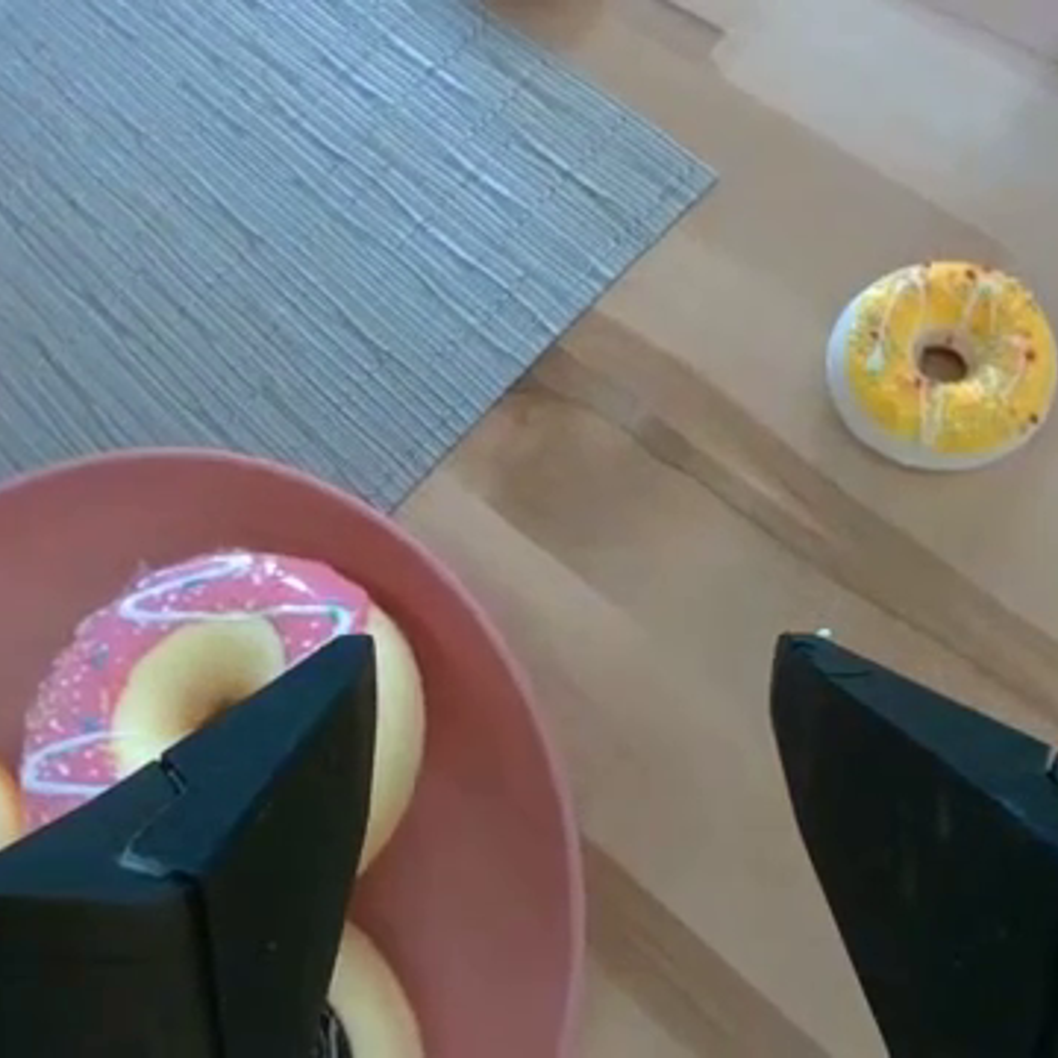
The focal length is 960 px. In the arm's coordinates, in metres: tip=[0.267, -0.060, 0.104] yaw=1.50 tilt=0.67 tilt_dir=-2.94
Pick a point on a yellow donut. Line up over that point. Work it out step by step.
Yellow donut: pixel (950, 318)
Going straight down, the gripper lands at: (659, 748)
Gap right in the picture: about 0.070 m
Gap up in the picture: about 0.093 m
Picture right, in the arm's axes = (cos(yaw), sin(yaw)) = (cos(1.50), sin(1.50)) = (0.071, 0.997)
Picture up, in the arm's axes = (-sin(yaw), cos(yaw)) = (-0.997, 0.071)
Move = gap right * picture right + gap up * picture up = 0.070 * (0.071, 0.997) + 0.093 * (-0.997, 0.071) = (-0.088, 0.076) m
New position = tip + move = (0.267, -0.060) + (-0.088, 0.076) = (0.179, 0.016) m
Distance to move = sqrt((-0.088)^2 + 0.076^2) = 0.116 m
Lined up before moving (within 0.02 m)? 0.116 >= 0.02, so no
